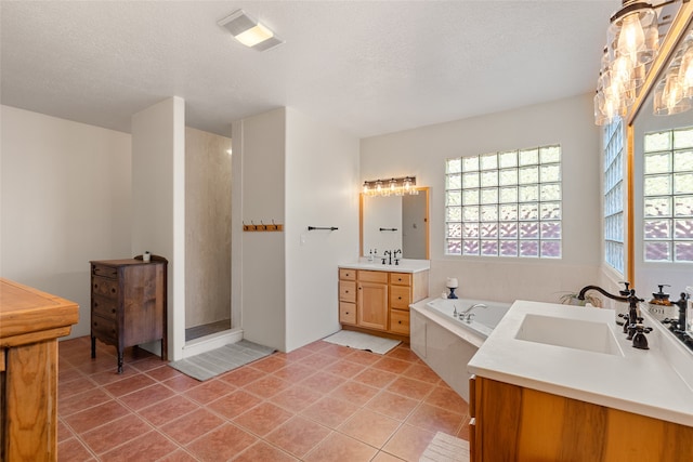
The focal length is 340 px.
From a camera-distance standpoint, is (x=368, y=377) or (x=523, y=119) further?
(x=523, y=119)

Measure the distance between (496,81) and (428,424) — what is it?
9.03ft

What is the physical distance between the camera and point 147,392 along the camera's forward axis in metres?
2.65

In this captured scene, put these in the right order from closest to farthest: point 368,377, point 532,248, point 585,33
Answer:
point 585,33 < point 368,377 < point 532,248

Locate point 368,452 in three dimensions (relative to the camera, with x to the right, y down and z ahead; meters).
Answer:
(0.13, 1.28, 1.95)

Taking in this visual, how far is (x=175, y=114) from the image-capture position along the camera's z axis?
3.26 m

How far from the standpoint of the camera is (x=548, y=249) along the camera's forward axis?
3.45 m

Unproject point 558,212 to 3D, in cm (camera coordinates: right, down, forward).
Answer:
(213, -19, 341)

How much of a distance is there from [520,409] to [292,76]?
2732 mm

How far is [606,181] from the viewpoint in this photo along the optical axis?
2.87 m

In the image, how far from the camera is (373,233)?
4.61 m

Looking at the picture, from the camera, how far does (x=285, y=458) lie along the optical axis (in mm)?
1903

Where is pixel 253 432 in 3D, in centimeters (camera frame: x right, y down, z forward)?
(-59, 128, 214)

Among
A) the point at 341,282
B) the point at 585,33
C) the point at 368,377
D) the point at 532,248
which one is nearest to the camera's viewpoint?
the point at 585,33

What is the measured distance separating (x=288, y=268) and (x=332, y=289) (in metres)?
0.84

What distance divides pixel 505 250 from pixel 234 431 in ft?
10.1

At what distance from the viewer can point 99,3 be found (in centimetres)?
191

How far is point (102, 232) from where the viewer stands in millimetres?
4172

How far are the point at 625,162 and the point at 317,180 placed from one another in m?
2.81

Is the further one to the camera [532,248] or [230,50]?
[532,248]

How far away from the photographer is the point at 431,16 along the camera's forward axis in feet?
6.61

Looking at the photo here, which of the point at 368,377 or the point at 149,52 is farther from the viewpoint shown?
the point at 368,377

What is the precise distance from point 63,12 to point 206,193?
2.64 meters
